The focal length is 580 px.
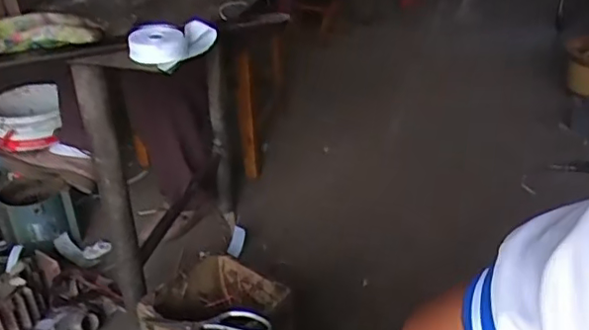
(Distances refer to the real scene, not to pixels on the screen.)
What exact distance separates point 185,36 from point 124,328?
0.682 m

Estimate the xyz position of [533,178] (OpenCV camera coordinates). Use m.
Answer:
(0.600, 0.034, 1.460)

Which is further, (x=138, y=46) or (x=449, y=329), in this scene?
(x=138, y=46)

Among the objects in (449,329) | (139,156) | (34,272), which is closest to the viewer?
(449,329)

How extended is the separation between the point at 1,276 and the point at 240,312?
651 mm

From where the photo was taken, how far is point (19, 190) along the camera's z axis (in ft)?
4.973

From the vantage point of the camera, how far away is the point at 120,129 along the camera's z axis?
1.784 m

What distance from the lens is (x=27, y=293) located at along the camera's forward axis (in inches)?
46.96

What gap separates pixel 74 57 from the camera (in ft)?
2.666

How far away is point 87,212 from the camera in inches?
61.77

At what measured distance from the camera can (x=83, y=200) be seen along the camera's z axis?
154.6cm

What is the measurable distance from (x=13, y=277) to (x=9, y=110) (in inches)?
34.77

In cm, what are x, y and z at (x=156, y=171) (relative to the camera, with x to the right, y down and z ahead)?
(-34.7, 1.6, 146.3)

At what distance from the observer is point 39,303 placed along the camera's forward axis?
4.076ft

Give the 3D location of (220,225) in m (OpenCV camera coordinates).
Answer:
(-0.193, 0.158, 1.510)

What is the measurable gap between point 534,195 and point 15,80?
1.557 m

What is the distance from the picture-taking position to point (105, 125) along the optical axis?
0.942m

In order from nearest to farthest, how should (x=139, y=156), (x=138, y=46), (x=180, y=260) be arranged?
(x=138, y=46), (x=180, y=260), (x=139, y=156)

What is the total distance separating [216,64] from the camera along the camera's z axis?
4.780 feet

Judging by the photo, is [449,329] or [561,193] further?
[561,193]

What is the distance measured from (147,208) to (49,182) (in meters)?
0.255

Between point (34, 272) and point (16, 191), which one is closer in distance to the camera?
point (34, 272)

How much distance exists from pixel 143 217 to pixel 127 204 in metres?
0.590
